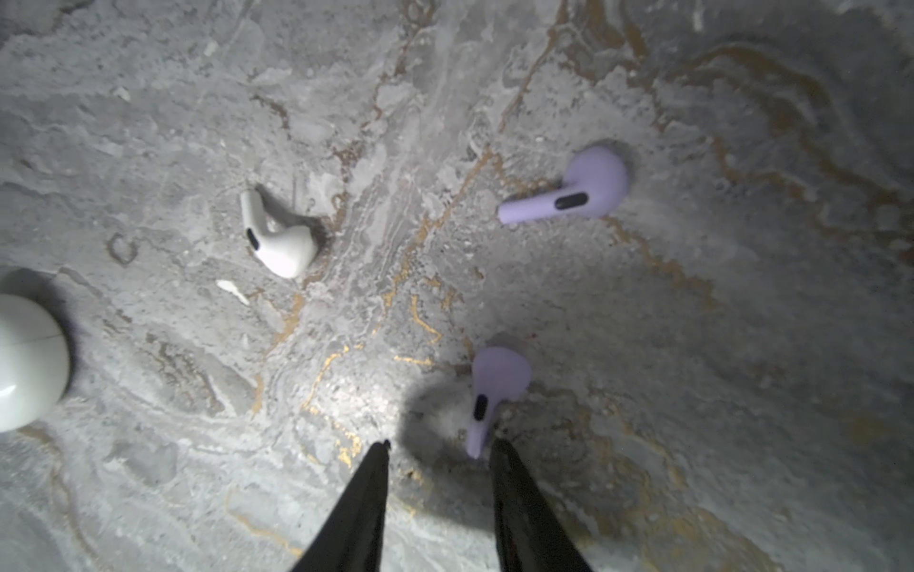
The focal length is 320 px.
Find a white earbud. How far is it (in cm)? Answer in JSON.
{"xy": [287, 249], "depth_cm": 9.6}
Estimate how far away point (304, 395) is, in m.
0.11
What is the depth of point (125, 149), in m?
0.12
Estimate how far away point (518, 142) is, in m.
0.09
